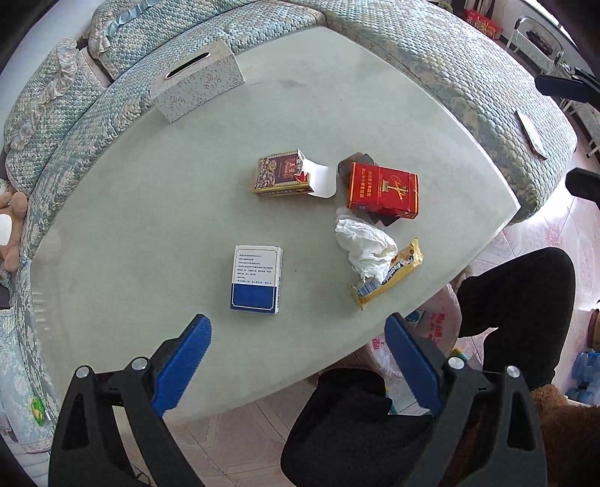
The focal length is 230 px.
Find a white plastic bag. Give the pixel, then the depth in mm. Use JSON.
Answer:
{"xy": [439, 322], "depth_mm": 528}

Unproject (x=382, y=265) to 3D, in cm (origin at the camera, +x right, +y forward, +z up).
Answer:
(9.9, 25.6, -1.6)

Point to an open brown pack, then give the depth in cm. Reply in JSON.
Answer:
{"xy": [284, 178], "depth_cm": 29.0}

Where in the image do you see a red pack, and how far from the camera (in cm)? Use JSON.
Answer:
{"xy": [383, 190], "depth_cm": 25.5}

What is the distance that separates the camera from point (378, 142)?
322 mm

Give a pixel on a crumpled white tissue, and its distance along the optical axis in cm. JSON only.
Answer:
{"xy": [366, 247], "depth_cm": 25.9}

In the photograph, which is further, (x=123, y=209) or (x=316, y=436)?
(x=123, y=209)

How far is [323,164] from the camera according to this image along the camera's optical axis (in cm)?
32.5

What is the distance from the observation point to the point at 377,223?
0.299 metres

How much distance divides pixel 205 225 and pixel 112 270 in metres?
0.236

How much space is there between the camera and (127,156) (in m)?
0.397

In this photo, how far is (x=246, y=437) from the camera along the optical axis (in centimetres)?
67.9

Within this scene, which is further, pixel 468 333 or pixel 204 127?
pixel 468 333

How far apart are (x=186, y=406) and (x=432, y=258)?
0.444 meters

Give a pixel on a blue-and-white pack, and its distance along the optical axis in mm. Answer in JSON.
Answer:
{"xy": [256, 279], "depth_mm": 285}

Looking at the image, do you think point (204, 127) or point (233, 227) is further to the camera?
point (204, 127)

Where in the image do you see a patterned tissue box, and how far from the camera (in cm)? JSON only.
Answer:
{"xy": [197, 84], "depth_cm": 33.7}

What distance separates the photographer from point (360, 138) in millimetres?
326

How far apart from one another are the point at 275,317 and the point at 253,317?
0.031 meters

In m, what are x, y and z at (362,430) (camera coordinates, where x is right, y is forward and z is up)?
(0.110, 0.292, -0.302)

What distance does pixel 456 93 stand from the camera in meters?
0.393

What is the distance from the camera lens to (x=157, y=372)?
63mm

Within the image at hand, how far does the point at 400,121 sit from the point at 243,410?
38.72 inches
